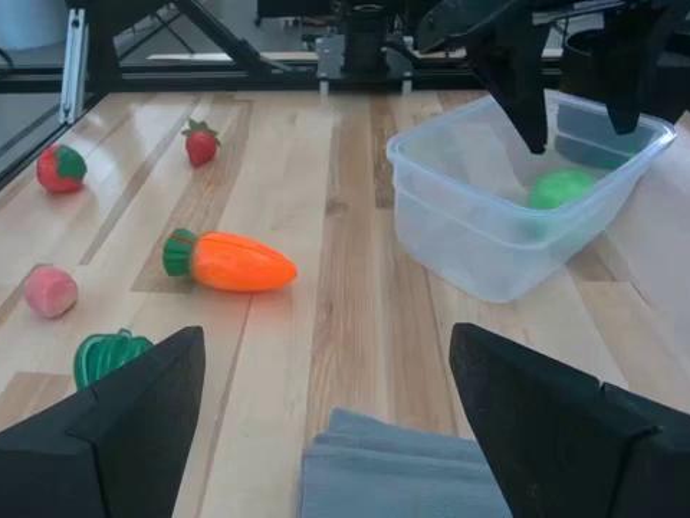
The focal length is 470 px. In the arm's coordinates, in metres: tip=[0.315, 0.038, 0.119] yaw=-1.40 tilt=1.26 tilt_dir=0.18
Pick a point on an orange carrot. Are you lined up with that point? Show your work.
Orange carrot: at (230, 264)
Spot straight below the gripper: below the picture
Gap right in the picture ~ -0.046 m
Gap up in the picture ~ 0.166 m
Picture right, in the arm's axes = (cos(yaw), sin(yaw)) = (cos(-1.40), sin(-1.40)) = (0.170, -0.985)
Picture up, in the arm's axes = (-sin(yaw), cos(yaw)) = (0.985, 0.170)
Move = gap right * picture right + gap up * picture up = -0.046 * (0.170, -0.985) + 0.166 * (0.985, 0.170) = (0.156, 0.074) m
New position = tip + move = (0.315, 0.038) + (0.156, 0.074) = (0.471, 0.112) m
Length of the move = sqrt(0.156**2 + 0.074**2) = 0.173 m
Lined up (within 0.02 m)? 0.173 >= 0.02, so no
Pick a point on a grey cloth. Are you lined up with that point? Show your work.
Grey cloth: at (384, 469)
Spot straight below the gripper: below the picture
Gap right in the picture ~ 0.034 m
Gap up in the picture ~ 0.035 m
Picture right, in the arm's axes = (cos(yaw), sin(yaw)) = (cos(-1.40), sin(-1.40)) = (0.170, -0.985)
Picture up, in the arm's axes = (-sin(yaw), cos(yaw)) = (0.985, 0.170)
Move = gap right * picture right + gap up * picture up = 0.034 * (0.170, -0.985) + 0.035 * (0.985, 0.170) = (0.040, -0.028) m
New position = tip + move = (0.315, 0.038) + (0.040, -0.028) = (0.355, 0.010) m
Length of the move = sqrt(0.040**2 + (-0.028)**2) = 0.049 m
Lined up (within 0.02 m)? 0.049 >= 0.02, so no
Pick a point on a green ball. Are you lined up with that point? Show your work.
Green ball: at (562, 184)
Spot straight below the gripper: below the picture
Gap right in the picture ~ 0.186 m
Gap up in the picture ~ 0.221 m
Picture right, in the arm's axes = (cos(yaw), sin(yaw)) = (cos(-1.40), sin(-1.40)) = (0.170, -0.985)
Picture up, in the arm's axes = (-sin(yaw), cos(yaw)) = (0.985, 0.170)
Move = gap right * picture right + gap up * picture up = 0.186 * (0.170, -0.985) + 0.221 * (0.985, 0.170) = (0.249, -0.146) m
New position = tip + move = (0.315, 0.038) + (0.249, -0.146) = (0.564, -0.108) m
Length of the move = sqrt(0.249**2 + (-0.146)**2) = 0.289 m
Lined up (within 0.02 m)? 0.289 >= 0.02, so no
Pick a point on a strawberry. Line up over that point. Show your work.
Strawberry: at (201, 143)
Spot straight below the gripper: below the picture
Gap right in the picture ~ -0.094 m
Gap up in the picture ~ 0.360 m
Picture right, in the arm's axes = (cos(yaw), sin(yaw)) = (cos(-1.40), sin(-1.40)) = (0.170, -0.985)
Picture up, in the arm's axes = (-sin(yaw), cos(yaw)) = (0.985, 0.170)
Move = gap right * picture right + gap up * picture up = -0.094 * (0.170, -0.985) + 0.360 * (0.985, 0.170) = (0.339, 0.154) m
New position = tip + move = (0.315, 0.038) + (0.339, 0.154) = (0.654, 0.192) m
Length of the move = sqrt(0.339**2 + 0.154**2) = 0.372 m
Lined up to begin with (within 0.02 m)? 0.372 >= 0.02, so no
